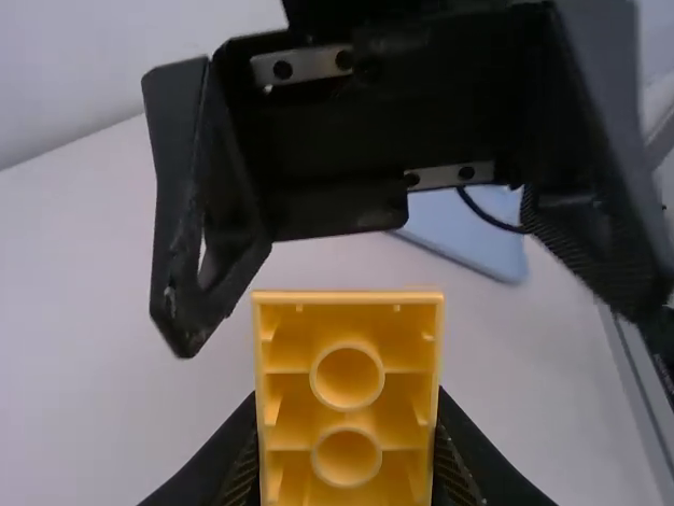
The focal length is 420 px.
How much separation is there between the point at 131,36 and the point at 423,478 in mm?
609

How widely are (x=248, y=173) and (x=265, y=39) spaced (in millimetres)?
42

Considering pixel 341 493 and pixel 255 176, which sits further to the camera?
pixel 255 176

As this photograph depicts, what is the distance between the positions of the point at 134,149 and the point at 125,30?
0.146m

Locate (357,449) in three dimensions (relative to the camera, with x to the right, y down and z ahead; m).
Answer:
(0.004, 0.038, 0.081)

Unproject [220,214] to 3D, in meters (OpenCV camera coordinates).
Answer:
(-0.037, -0.012, 0.133)

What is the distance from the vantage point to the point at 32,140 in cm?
45.4

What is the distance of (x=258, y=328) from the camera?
76 millimetres

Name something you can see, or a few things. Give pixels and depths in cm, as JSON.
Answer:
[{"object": "yellow block", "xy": [349, 416], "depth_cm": 8.1}]

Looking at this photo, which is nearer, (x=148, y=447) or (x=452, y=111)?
(x=452, y=111)

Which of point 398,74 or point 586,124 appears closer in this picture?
point 586,124

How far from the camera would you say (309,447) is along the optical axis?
0.260 ft

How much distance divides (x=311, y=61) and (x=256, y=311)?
0.290ft

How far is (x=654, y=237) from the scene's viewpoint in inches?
2.76

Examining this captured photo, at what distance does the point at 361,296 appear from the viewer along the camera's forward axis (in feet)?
0.253

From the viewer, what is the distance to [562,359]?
44.2cm

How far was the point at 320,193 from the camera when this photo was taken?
0.148 metres

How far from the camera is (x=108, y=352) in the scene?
301mm
